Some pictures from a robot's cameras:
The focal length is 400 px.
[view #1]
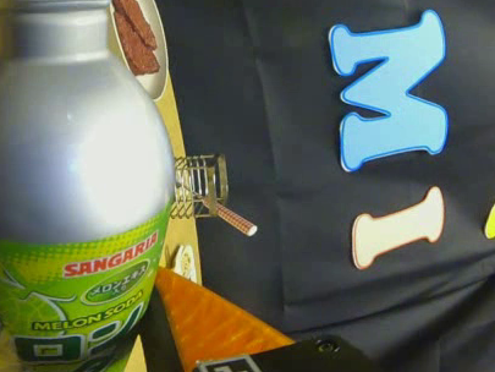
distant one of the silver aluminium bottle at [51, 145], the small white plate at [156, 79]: The small white plate
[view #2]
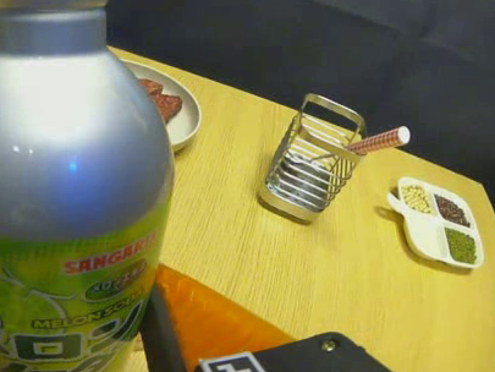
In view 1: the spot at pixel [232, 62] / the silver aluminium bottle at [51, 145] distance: 29.7 inches
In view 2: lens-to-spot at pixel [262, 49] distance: 26.2 inches
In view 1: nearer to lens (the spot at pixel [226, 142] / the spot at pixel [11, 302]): The spot at pixel [11, 302]
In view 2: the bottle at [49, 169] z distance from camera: 2.7 inches
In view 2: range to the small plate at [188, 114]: 16.8 inches
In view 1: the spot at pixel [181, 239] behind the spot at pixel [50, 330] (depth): 24.1 inches
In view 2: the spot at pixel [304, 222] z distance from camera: 15.5 inches
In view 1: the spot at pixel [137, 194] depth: 3.3 inches
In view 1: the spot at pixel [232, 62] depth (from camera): 30.4 inches
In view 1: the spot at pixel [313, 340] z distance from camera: 3.9 inches
